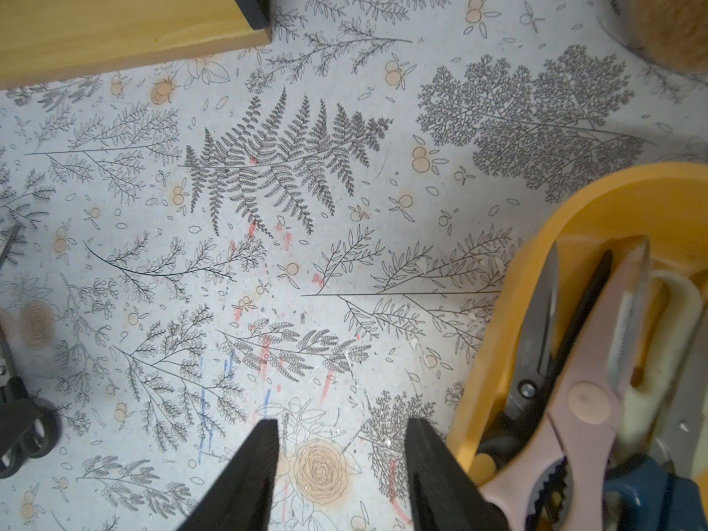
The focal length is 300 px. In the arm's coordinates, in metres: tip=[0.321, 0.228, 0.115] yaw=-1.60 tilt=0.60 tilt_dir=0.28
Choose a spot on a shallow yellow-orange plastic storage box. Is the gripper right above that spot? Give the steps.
Shallow yellow-orange plastic storage box: pixel (686, 209)
Spot straight below the gripper: (374, 367)
Offset right in the picture ≈ 0.135 m
Offset up in the picture ≈ 0.077 m
Picture right, in the arm's axes = (cos(yaw), sin(yaw)) = (cos(-1.60), sin(-1.60)) = (-0.029, -1.000)
Picture up, in the arm's axes = (-sin(yaw), cos(yaw)) = (1.000, -0.029)
Move = offset right × picture right + offset up × picture up = 0.135 × (-0.029, -1.000) + 0.077 × (1.000, -0.029) = (0.073, -0.137) m
Target = tip + move = (0.321, 0.228) + (0.073, -0.137) = (0.394, 0.091) m
Distance to move = √(0.073² + (-0.137)²) = 0.155 m
Lined up (within 0.02 m)? 0.155 ≥ 0.02, so no
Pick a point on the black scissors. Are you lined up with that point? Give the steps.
Black scissors: pixel (37, 441)
Spot straight below the gripper: (374, 367)
Offset right in the picture ≈ -0.265 m
Offset up in the picture ≈ -0.066 m
Picture right, in the arm's axes = (cos(yaw), sin(yaw)) = (cos(-1.60), sin(-1.60)) = (-0.029, -1.000)
Picture up, in the arm's axes = (-sin(yaw), cos(yaw)) = (1.000, -0.029)
Move = offset right × picture right + offset up × picture up = -0.265 × (-0.029, -1.000) + (-0.066) × (1.000, -0.029) = (-0.058, 0.267) m
Target = tip + move = (0.321, 0.228) + (-0.058, 0.267) = (0.263, 0.495) m
Distance to move = √((-0.058)² + 0.267²) = 0.273 m
Lined up (within 0.02 m)? 0.273 ≥ 0.02, so no
